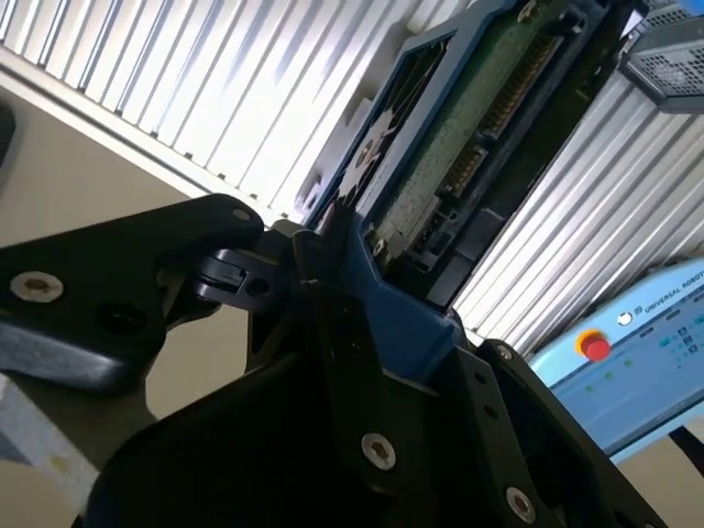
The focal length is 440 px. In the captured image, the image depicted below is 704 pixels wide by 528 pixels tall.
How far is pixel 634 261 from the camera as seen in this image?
51.6cm

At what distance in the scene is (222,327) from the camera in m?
1.534

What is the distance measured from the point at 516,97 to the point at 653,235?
0.500 m

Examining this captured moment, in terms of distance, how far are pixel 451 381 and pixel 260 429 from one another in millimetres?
49

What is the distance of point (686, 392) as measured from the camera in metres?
0.550

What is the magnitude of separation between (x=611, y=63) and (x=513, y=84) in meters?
0.023

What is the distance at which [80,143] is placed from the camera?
1.237m

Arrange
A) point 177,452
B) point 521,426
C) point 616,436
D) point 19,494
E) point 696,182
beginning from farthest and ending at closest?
point 19,494 > point 616,436 > point 696,182 > point 521,426 > point 177,452

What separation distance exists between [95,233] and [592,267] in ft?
1.808

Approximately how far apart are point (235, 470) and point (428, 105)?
118mm

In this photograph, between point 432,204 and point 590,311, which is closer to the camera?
point 432,204

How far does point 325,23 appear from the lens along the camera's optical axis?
42.6 cm

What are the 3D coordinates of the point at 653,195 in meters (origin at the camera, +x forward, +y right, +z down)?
(0.488, 0.343, -0.076)

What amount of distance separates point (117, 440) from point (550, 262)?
53.0cm

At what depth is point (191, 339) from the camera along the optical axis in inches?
61.48

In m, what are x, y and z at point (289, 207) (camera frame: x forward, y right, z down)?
(0.494, -0.068, -0.062)

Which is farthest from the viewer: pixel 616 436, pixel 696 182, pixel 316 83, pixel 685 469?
pixel 685 469

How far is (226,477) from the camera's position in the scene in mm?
60

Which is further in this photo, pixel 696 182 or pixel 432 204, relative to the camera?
pixel 696 182

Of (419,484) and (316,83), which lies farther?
(316,83)

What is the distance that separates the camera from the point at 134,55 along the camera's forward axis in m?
0.435

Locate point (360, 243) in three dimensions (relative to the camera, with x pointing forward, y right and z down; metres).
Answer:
(0.134, 0.003, -0.006)

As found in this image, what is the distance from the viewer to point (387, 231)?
132mm
